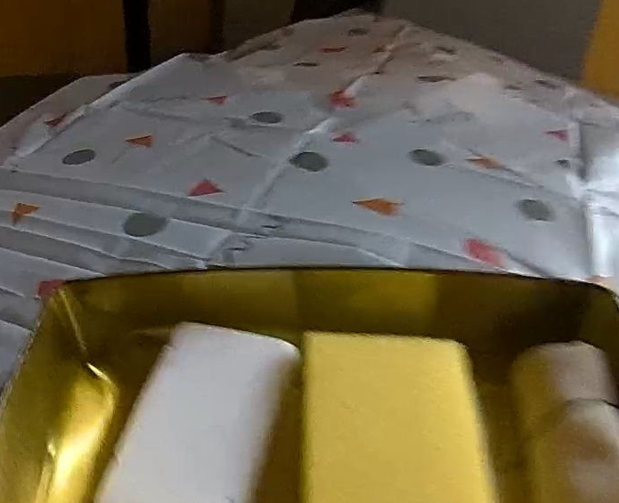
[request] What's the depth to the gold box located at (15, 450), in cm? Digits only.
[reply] 18.5
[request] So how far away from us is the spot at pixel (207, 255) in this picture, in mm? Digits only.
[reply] 335
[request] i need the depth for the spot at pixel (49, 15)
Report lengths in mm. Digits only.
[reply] 850
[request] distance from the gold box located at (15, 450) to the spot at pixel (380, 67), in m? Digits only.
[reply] 0.572
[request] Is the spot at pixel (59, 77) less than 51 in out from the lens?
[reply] Yes
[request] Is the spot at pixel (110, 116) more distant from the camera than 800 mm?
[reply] No
